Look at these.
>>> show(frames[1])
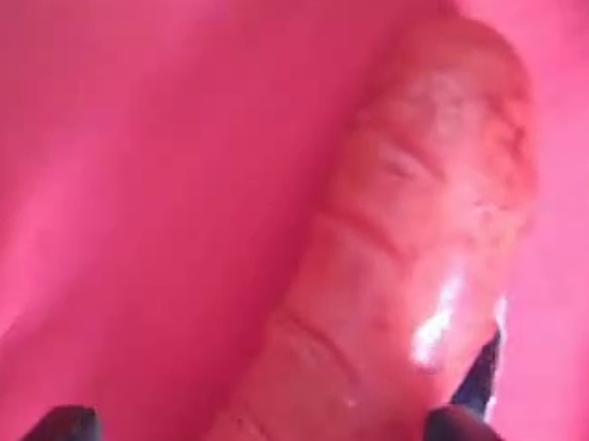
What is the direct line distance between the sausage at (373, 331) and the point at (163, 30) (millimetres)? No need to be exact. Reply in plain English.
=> The distance from the sausage at (373, 331) to the point at (163, 30) is 57 millimetres.
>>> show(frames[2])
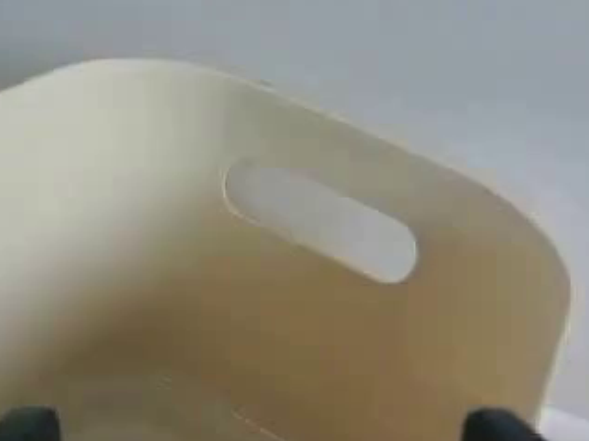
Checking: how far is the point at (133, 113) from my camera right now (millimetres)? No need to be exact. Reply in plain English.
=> Seen from the camera, the point at (133, 113) lies at a depth of 314 millimetres.
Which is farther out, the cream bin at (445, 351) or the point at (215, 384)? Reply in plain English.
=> For the cream bin at (445, 351) versus the point at (215, 384), the deeper object is the point at (215, 384).
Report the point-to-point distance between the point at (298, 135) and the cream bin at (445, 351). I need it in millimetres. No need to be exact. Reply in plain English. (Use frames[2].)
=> The Euclidean distance from the point at (298, 135) to the cream bin at (445, 351) measures 88 millimetres.
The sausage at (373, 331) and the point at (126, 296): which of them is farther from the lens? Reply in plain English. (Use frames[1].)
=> Given the sausage at (373, 331) and the point at (126, 296), the farther one from the lens is the point at (126, 296).
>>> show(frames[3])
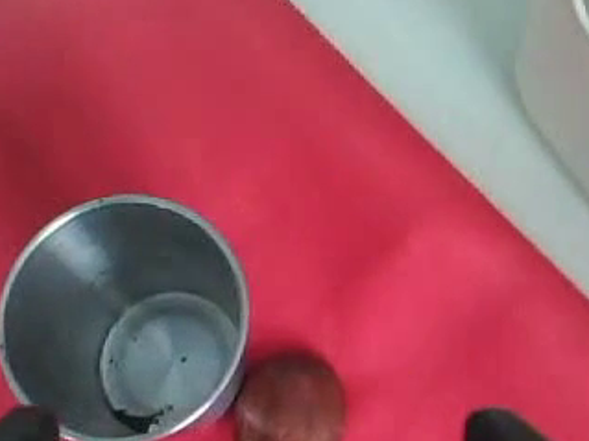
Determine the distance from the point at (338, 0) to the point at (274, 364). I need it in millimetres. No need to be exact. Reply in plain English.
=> The segment joining the point at (338, 0) and the point at (274, 364) has a length of 164 millimetres.
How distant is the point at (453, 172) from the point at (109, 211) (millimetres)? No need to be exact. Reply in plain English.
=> The estimated distance from the point at (453, 172) to the point at (109, 211) is 140 millimetres.
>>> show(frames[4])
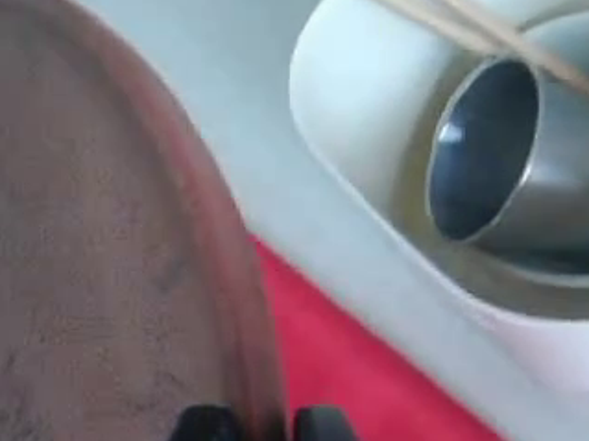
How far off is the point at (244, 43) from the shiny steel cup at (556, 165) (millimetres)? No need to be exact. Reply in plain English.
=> The distance from the shiny steel cup at (556, 165) to the point at (244, 43) is 270 millimetres.
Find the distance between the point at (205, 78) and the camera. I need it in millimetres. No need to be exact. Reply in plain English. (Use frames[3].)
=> The camera sees the point at (205, 78) at a depth of 378 millimetres.
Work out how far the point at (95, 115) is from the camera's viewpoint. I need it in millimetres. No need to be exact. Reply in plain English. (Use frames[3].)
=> Seen from the camera, the point at (95, 115) lies at a depth of 376 millimetres.
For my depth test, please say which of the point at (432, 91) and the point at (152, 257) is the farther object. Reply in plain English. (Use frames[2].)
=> From the camera's viewpoint, the farther of the point at (432, 91) and the point at (152, 257) is the point at (152, 257).
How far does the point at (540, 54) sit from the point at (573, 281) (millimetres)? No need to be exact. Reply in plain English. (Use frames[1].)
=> The direct distance between the point at (573, 281) and the point at (540, 54) works out to 35 millimetres.
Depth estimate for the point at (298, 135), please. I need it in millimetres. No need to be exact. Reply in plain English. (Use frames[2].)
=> The point at (298, 135) sits 314 millimetres from the camera.
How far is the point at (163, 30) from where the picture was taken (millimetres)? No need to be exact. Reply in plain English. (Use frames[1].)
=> The photo places the point at (163, 30) at a depth of 139 millimetres.
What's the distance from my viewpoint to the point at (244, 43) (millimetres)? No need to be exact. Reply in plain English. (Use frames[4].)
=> Relative to the camera, the point at (244, 43) sits at a depth of 561 millimetres.
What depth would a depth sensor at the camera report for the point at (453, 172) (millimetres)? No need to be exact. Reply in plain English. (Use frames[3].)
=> The point at (453, 172) lies at roughly 356 millimetres from the camera.
